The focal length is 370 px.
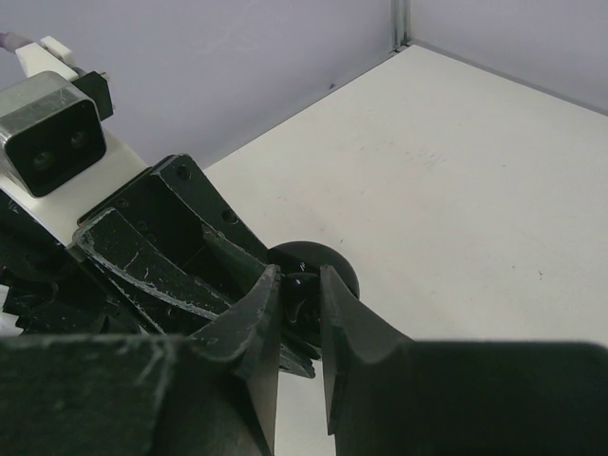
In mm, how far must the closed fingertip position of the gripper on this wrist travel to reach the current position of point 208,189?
79

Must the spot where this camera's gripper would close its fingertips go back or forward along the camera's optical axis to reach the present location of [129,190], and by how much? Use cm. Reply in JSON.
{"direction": "forward", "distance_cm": 3.4}

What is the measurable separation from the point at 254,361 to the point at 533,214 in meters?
0.501

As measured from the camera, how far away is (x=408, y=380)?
0.132 feet

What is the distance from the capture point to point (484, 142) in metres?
0.559

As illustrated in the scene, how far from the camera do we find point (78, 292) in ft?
0.896

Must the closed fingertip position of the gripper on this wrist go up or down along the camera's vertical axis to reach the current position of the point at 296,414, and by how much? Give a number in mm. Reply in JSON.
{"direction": "down", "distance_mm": 171}

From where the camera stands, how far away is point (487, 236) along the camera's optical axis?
1.510 feet

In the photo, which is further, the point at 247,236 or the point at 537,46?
the point at 537,46

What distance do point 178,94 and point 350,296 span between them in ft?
2.089

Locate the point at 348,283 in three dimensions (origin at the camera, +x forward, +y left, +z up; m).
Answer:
(0.156, -0.018, -0.022)

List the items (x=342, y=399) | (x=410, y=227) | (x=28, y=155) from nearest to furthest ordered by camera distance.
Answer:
(x=342, y=399) < (x=28, y=155) < (x=410, y=227)

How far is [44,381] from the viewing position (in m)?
0.032

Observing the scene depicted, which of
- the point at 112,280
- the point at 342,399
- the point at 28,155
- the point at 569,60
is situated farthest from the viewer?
the point at 569,60

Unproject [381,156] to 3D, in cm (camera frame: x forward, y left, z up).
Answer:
(58.5, -12.0, 11.8)

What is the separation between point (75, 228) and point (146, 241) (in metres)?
0.038

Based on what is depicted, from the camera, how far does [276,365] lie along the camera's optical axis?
12.0 centimetres

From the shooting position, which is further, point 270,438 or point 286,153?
point 286,153

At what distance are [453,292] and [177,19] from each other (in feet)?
1.849

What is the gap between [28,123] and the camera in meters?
0.144

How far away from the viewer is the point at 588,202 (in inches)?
18.11

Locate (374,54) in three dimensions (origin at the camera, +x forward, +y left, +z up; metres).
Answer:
(0.830, -0.156, 0.397)

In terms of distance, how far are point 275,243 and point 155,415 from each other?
19.22 inches

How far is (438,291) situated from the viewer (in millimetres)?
428

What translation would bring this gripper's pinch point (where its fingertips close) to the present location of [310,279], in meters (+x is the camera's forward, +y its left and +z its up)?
(0.000, -0.003, -0.002)

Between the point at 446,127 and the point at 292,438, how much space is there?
50.1cm

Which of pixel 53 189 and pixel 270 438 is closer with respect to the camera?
pixel 270 438
